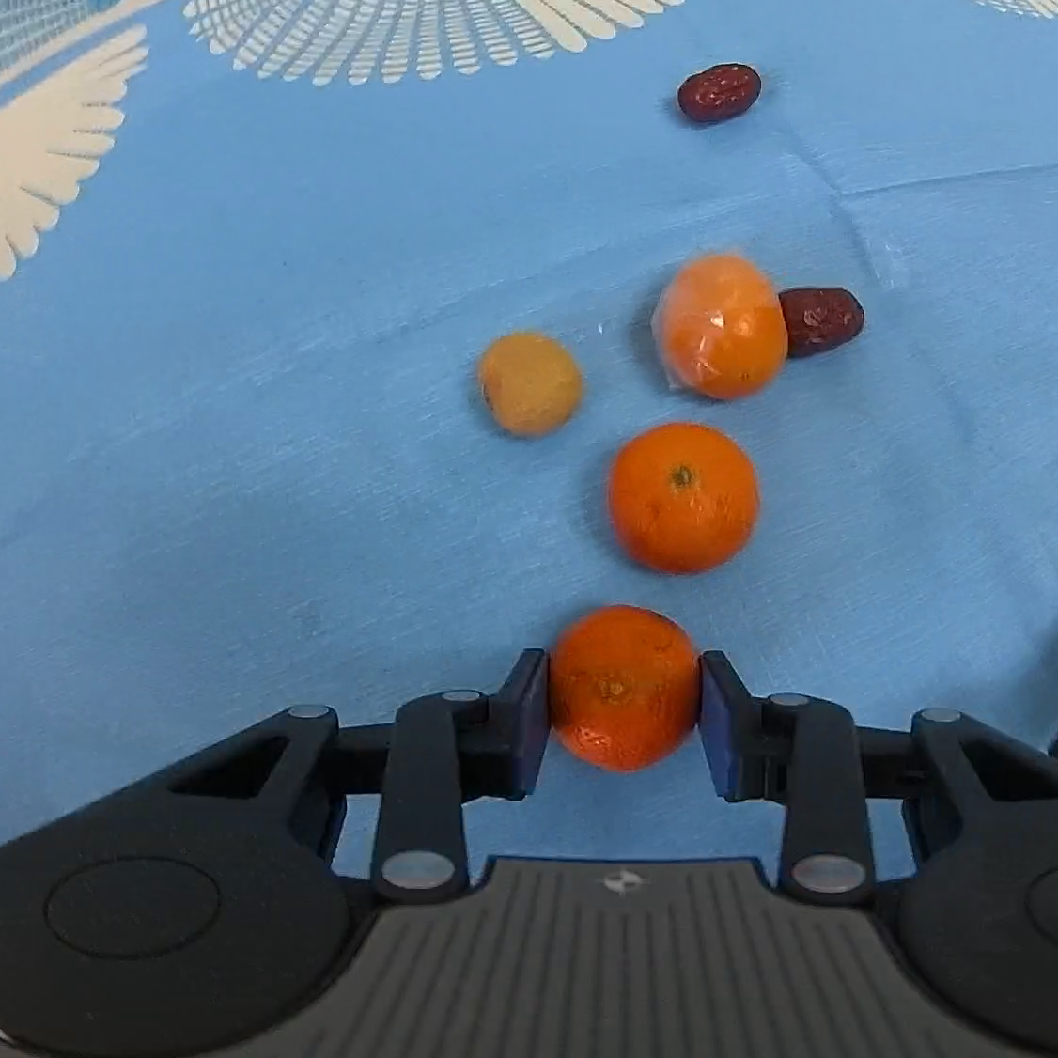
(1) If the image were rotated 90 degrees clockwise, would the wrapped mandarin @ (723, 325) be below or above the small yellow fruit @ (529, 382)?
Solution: below
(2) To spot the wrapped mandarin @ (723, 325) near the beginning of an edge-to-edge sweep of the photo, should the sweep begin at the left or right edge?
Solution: right
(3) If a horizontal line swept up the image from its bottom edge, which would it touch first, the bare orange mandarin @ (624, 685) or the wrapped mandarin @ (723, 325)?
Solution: the bare orange mandarin
